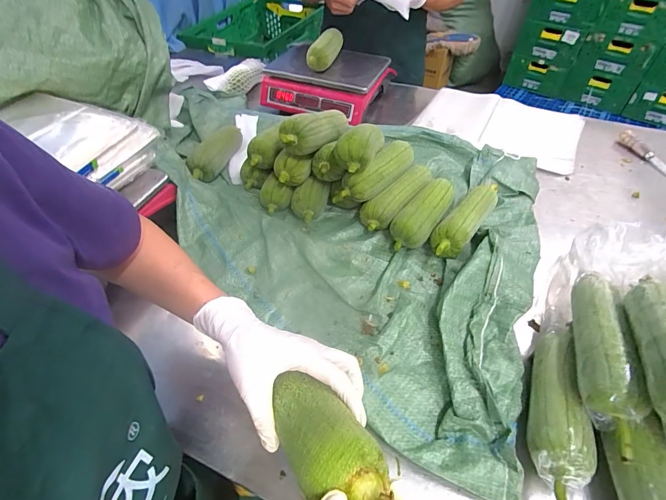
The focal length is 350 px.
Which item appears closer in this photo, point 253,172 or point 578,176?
point 253,172

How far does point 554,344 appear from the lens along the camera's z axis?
459 mm

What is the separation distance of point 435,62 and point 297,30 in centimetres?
135.4

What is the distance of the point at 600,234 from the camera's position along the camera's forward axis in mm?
556

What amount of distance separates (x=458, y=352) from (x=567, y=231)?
0.391m

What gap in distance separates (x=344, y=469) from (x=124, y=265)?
293 mm

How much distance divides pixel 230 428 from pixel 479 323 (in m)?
0.360

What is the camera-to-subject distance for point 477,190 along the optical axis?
654 millimetres

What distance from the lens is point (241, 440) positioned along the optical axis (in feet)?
1.408

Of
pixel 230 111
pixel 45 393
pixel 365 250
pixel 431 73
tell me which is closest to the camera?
pixel 45 393

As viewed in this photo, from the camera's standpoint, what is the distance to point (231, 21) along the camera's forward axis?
4.904 ft

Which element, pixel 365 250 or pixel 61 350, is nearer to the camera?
pixel 61 350

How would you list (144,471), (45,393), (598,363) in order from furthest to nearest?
(598,363), (144,471), (45,393)

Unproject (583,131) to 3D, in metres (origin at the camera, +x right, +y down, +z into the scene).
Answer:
(0.658, -0.310, 0.917)

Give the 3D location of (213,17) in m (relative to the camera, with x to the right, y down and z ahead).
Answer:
(-0.458, -0.887, 1.338)

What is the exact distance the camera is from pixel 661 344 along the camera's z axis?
353 mm

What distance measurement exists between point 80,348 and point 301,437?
0.529 feet

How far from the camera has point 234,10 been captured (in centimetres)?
148.3

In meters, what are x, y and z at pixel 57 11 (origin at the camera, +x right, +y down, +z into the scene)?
(-0.424, -0.367, 0.539)

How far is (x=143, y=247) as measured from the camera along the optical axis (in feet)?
1.234

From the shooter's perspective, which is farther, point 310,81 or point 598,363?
point 310,81

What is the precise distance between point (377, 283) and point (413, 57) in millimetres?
936

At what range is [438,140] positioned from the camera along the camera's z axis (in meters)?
0.799
